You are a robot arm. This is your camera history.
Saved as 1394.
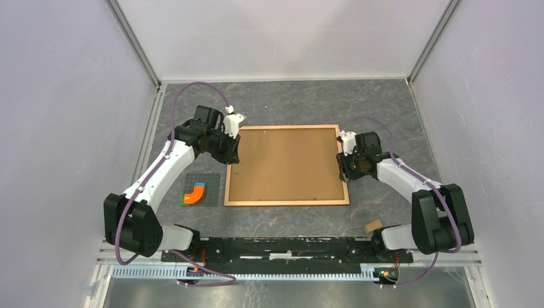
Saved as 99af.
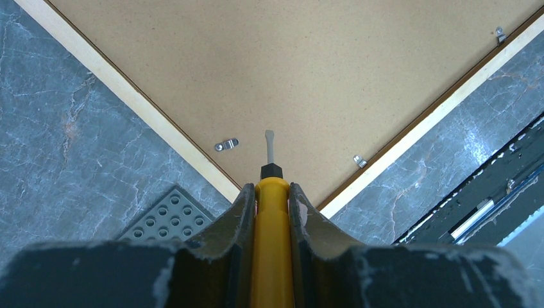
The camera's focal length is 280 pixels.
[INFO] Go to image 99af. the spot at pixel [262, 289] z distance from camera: 82 mm.
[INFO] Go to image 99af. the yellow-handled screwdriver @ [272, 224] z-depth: 104 mm.
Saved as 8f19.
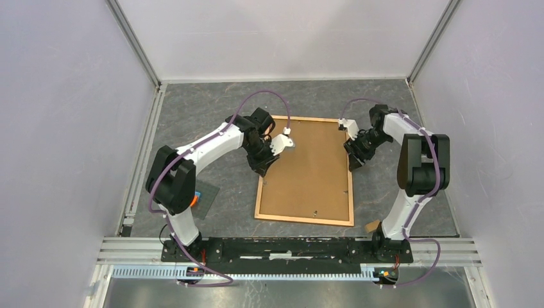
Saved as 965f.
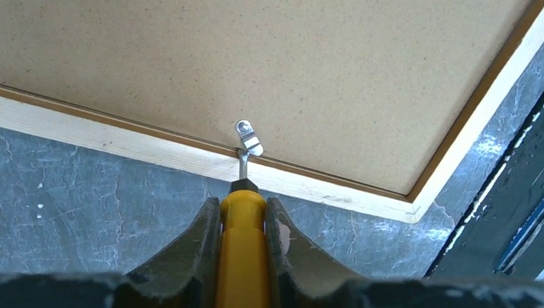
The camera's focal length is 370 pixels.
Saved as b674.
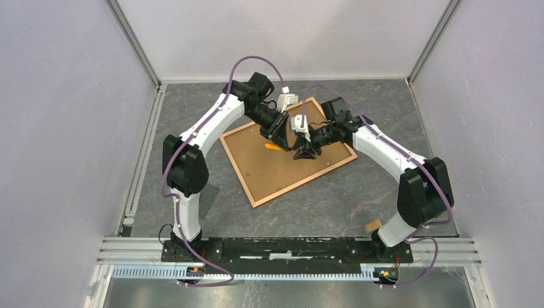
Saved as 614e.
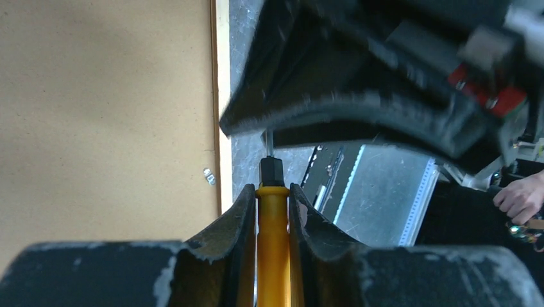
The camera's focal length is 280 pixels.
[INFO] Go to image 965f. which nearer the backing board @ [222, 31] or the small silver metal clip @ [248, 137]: The backing board.
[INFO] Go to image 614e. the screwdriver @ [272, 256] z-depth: 120 mm.
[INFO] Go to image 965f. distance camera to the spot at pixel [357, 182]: 248 mm.
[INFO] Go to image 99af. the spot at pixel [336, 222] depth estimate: 319 mm.
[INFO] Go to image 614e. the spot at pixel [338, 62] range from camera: 109 mm.
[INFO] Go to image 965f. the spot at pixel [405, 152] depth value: 247 mm.
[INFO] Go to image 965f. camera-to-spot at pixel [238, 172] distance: 214 mm.
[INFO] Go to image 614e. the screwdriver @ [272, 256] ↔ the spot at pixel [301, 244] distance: 52 mm.
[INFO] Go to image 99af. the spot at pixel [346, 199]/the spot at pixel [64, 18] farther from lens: The spot at pixel [346, 199].
